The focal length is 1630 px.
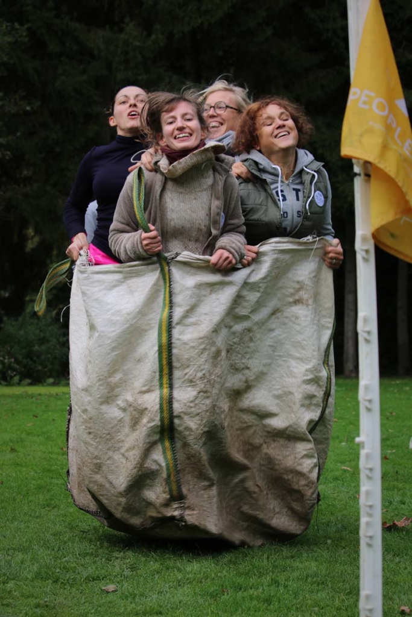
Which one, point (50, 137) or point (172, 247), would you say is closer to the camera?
point (172, 247)

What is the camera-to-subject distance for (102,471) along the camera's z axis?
797 cm

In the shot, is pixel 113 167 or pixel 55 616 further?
pixel 113 167

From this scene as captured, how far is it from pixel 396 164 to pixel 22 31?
92.0 feet

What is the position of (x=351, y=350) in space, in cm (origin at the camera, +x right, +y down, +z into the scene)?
(348, 101, 3883)

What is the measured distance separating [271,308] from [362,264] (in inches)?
95.7

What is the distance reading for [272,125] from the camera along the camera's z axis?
28.7ft

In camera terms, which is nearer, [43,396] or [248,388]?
[248,388]

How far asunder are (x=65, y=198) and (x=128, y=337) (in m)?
28.9

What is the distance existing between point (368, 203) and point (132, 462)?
2320mm

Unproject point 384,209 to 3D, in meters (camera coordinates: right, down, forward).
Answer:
(0.65, -0.36, 5.92)

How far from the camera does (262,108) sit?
8.88 m

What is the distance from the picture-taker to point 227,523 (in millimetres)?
8328

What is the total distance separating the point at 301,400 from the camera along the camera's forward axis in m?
8.27

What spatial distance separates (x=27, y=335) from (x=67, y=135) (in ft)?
14.8

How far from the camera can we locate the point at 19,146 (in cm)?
3554

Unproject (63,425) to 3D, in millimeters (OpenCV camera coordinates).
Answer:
(-1582, 1303, 18118)

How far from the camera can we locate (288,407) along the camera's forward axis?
8267 mm

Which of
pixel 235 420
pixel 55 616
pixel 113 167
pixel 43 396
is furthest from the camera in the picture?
pixel 43 396

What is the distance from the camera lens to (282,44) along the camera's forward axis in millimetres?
36480

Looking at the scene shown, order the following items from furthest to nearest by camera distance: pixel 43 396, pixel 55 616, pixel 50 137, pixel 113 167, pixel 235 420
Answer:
pixel 50 137 > pixel 43 396 > pixel 113 167 > pixel 235 420 > pixel 55 616

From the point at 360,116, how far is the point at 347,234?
3360 cm

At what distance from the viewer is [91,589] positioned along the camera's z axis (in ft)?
24.2
